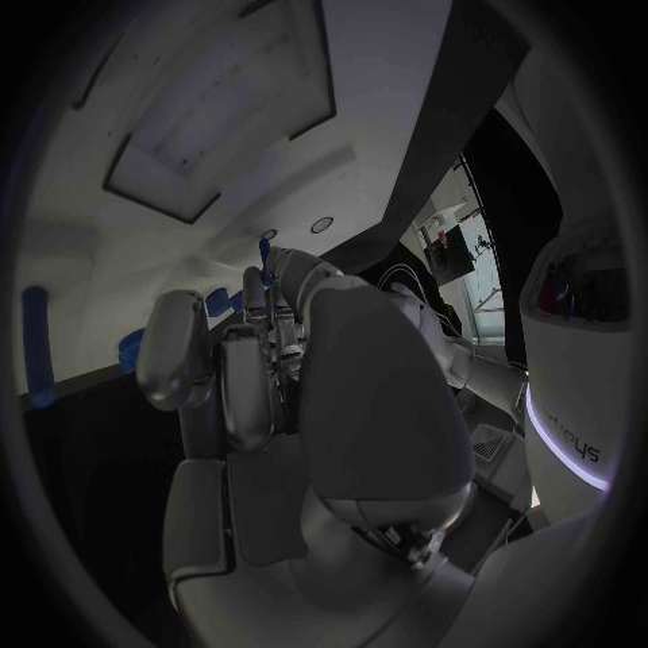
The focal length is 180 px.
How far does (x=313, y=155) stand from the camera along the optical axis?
0.275 feet

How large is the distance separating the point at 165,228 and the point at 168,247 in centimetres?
1.6

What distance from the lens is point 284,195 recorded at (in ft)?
0.318

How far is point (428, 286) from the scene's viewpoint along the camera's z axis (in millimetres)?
1240

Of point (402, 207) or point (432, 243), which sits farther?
point (432, 243)

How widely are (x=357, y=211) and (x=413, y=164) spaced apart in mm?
69

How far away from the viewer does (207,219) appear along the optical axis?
8.6cm

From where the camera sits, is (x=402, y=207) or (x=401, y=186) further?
(x=402, y=207)

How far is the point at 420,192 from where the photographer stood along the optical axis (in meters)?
0.195

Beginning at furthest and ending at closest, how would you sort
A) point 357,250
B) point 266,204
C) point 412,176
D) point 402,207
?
1. point 357,250
2. point 402,207
3. point 412,176
4. point 266,204

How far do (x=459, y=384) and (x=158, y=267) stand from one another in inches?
24.52

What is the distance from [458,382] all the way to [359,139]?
548 mm

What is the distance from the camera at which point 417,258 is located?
1.266 meters

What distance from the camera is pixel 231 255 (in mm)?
127

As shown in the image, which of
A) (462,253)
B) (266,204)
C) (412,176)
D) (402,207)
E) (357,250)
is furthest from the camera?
(462,253)

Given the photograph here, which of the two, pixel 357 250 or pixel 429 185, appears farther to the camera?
pixel 357 250

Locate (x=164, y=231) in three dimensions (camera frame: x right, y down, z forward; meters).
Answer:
(-0.084, -0.039, 0.072)

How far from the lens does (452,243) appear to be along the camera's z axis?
126.1 cm

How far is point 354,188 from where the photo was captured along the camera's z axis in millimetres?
122

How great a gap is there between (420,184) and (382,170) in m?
0.091

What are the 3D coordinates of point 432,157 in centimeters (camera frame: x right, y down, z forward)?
(10.8, -12.6, 12.5)

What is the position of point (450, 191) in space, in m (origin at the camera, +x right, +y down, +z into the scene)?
(1.048, -0.844, 1.084)

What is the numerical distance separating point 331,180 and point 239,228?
6.4cm
